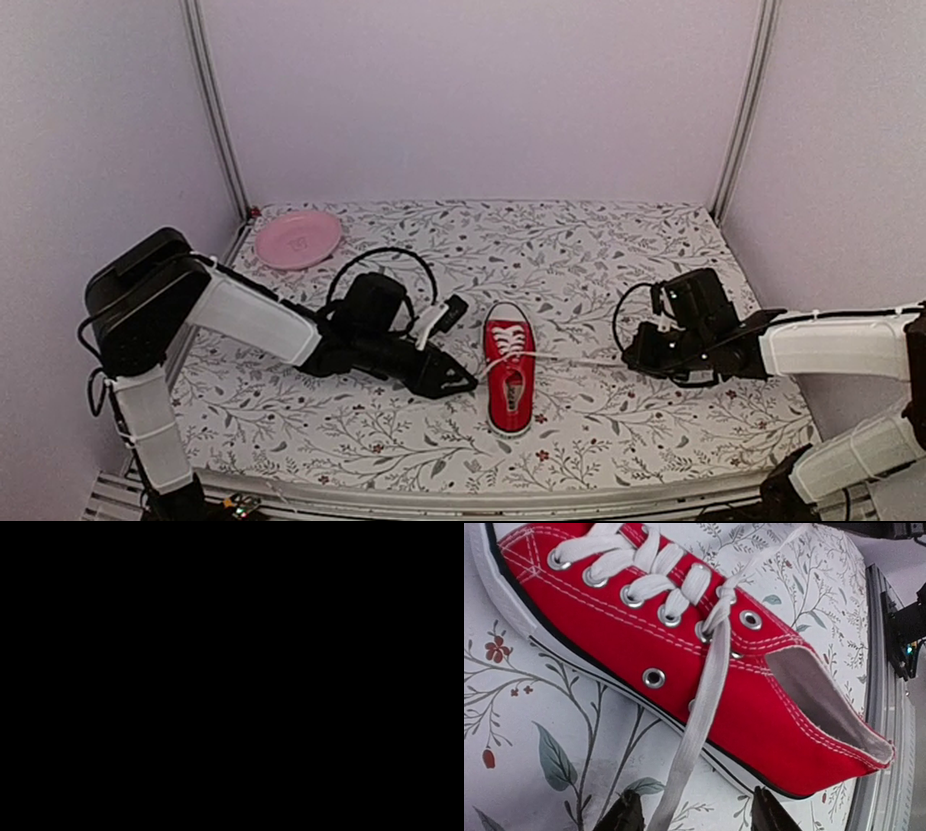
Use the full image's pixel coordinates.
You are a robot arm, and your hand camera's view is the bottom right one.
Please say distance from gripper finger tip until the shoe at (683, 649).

5.6 cm

